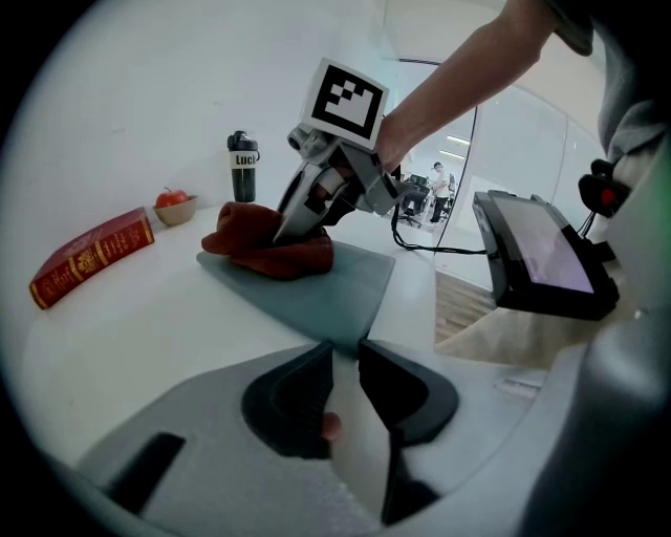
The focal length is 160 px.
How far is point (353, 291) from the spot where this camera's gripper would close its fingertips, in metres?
0.051

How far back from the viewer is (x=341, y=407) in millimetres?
77

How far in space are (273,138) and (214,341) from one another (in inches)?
26.90

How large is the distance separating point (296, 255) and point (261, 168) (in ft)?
1.835

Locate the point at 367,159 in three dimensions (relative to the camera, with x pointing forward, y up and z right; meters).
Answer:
(0.119, 0.092, 0.025)

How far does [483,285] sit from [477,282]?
113 millimetres

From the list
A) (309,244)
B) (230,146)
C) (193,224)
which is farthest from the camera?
(230,146)

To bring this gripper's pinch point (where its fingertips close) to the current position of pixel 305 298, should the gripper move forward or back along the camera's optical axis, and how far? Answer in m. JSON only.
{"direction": "forward", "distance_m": 0.035}

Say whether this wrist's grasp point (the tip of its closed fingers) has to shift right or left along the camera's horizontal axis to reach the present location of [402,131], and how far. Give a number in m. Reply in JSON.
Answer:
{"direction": "right", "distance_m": 0.060}

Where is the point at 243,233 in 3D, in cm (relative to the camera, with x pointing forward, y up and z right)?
(13.9, 3.3, -9.1)

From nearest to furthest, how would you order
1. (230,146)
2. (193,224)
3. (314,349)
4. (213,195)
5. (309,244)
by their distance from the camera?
(314,349) → (309,244) → (193,224) → (230,146) → (213,195)

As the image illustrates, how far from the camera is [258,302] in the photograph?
132 millimetres

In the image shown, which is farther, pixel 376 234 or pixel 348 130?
pixel 376 234

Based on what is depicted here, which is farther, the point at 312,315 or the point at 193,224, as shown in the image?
the point at 193,224

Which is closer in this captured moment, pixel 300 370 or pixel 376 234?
pixel 300 370

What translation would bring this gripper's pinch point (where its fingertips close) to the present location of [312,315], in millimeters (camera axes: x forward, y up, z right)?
(25, 11, -30)

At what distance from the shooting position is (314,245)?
0.165 m

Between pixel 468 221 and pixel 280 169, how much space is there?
8.077ft

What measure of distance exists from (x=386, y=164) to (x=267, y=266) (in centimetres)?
16.7

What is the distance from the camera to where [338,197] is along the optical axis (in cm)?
17.9

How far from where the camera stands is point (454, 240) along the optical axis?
2.027 m

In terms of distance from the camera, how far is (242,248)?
0.145 meters

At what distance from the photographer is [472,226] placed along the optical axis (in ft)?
5.930

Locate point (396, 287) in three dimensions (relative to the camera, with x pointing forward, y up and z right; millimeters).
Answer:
(185, -25, 72)

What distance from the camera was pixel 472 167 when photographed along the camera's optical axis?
1.606 m

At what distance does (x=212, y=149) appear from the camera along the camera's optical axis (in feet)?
1.078

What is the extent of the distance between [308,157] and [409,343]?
7.66 inches
